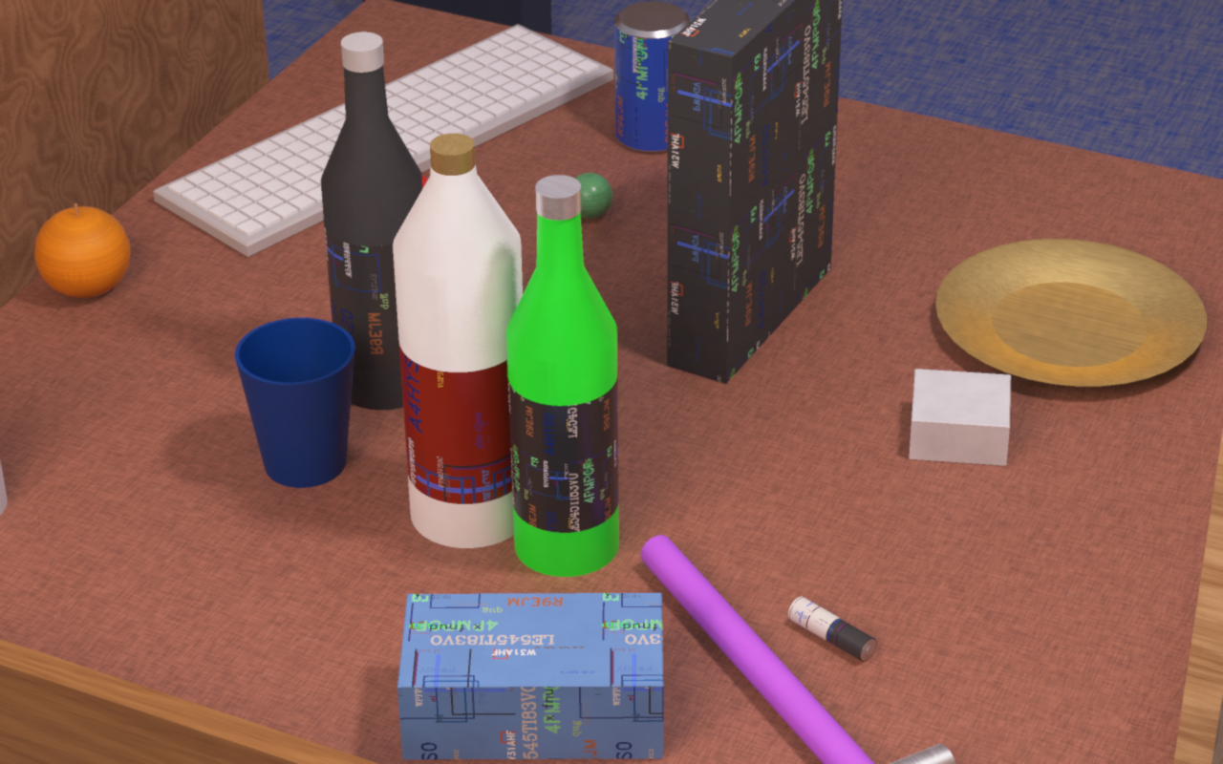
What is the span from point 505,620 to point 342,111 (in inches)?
31.34

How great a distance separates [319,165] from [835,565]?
68.5 centimetres

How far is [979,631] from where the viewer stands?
6.193ft

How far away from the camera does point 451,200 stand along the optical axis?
6.005 ft

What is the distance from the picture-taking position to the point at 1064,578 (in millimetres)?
1935

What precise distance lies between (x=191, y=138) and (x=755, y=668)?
1.111 metres

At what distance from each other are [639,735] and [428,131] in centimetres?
82.4

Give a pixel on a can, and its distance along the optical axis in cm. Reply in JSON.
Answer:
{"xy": [644, 73], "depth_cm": 238.2}

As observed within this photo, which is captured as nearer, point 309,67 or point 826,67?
point 826,67

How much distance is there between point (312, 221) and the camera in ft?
7.650

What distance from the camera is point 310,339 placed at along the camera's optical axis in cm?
203.7

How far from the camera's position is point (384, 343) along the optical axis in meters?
2.076

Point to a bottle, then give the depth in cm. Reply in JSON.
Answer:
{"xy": [457, 350], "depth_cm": 187.1}

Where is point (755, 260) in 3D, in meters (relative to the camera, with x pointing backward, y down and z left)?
(-2.117, -0.095, -0.112)

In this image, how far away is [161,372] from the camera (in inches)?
84.91

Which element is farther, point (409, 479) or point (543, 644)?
point (409, 479)

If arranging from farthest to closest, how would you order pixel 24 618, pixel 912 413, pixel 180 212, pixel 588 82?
pixel 588 82
pixel 180 212
pixel 912 413
pixel 24 618

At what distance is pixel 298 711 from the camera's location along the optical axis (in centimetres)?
182.6

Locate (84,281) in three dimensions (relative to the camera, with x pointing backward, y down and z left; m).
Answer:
(-2.210, -0.082, 0.428)
